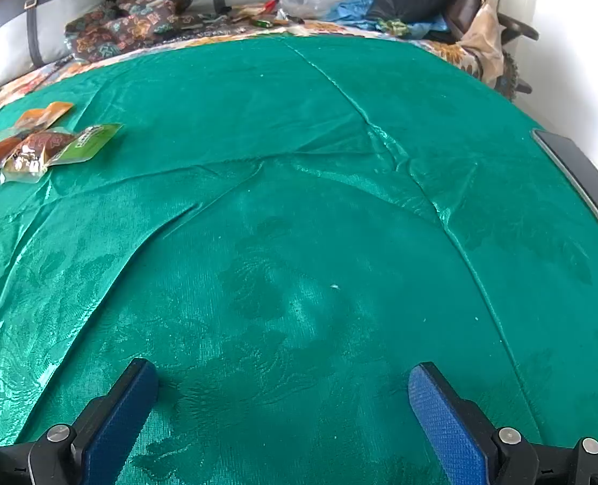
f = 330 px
Looking at this photo, what's the depth of the spot at <273, 392> in millimetres? No need to be exact. Leave out the unit.
=> 104
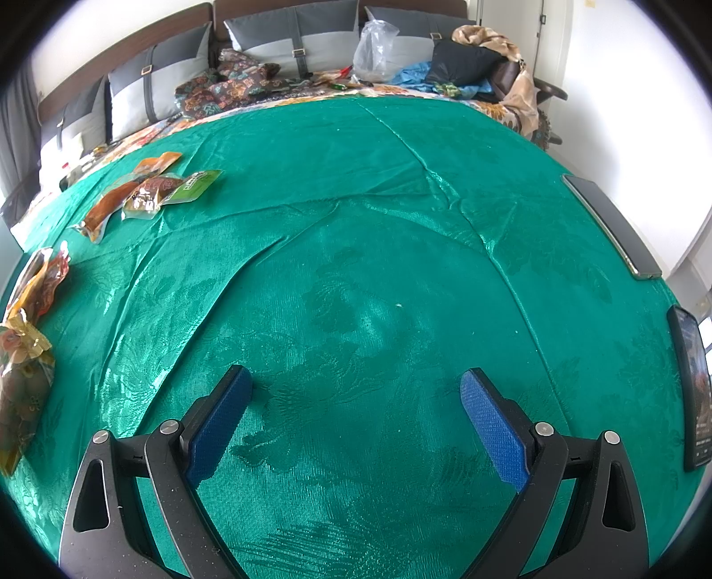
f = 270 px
Looking at this photo, what's the depth of the spot at <235, 258> in millimetres? No need to be exact. Leave out the unit.
=> 156
